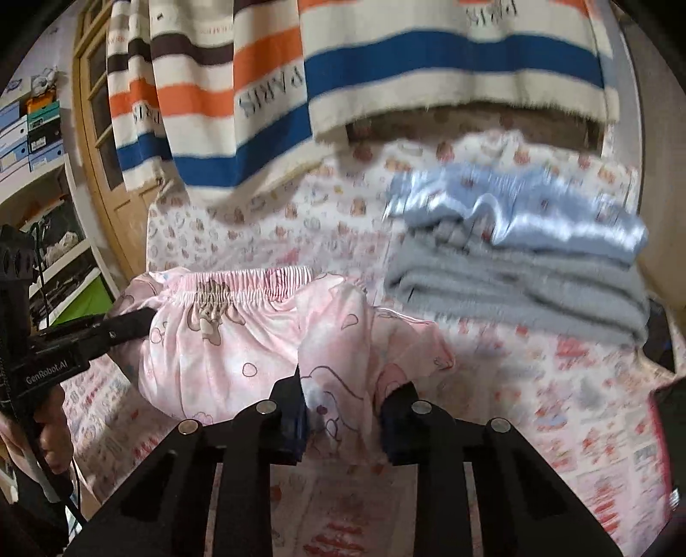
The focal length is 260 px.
[request] Out of the spot at pixel (266, 216) and the spot at pixel (126, 274), which one is the farther away?
[reply] spot at pixel (126, 274)
[request] Out of the spot at pixel (417, 101) and the spot at pixel (246, 305), which one is the farther away?
[reply] spot at pixel (417, 101)
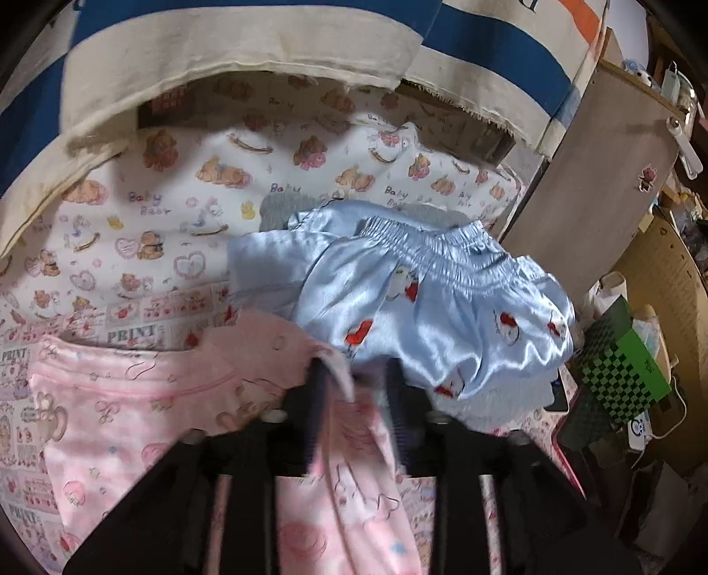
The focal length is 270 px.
[request] Out of the spot at pixel (580, 324) and the spot at pixel (192, 279), which one is the farther away?
[reply] spot at pixel (580, 324)
[request] Out of the spot at pixel (326, 385) and the spot at pixel (411, 109), which one is the farther away?
[reply] spot at pixel (411, 109)
